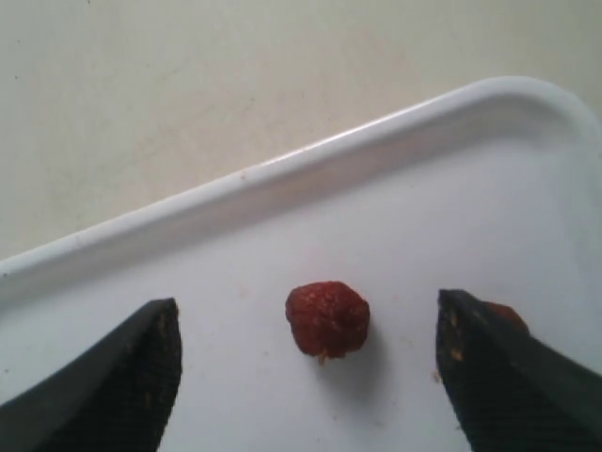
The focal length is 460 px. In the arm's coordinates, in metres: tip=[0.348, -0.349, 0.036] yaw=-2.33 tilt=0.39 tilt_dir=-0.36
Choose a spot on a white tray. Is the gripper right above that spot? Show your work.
White tray: at (468, 190)
Where the gripper would land: (318, 305)
Offset right in the image ≈ 0.050 m
Offset up in the image ≈ 0.036 m
Image right, in the arm's axes = (cos(yaw), sin(yaw)) = (cos(-2.33), sin(-2.33)) = (-0.688, -0.725)
Image up, in the arm's axes = (-sin(yaw), cos(yaw)) = (0.725, -0.688)
Move = offset right * image right + offset up * image up = 0.050 * (-0.688, -0.725) + 0.036 * (0.725, -0.688) = (-0.008, -0.061) m
New position = tip + move = (0.348, -0.349) + (-0.008, -0.061) = (0.340, -0.410) m
Distance to move = sqrt((-0.008)^2 + (-0.061)^2) = 0.062 m
Lined up (within 0.02 m)? 0.062 >= 0.02, so no
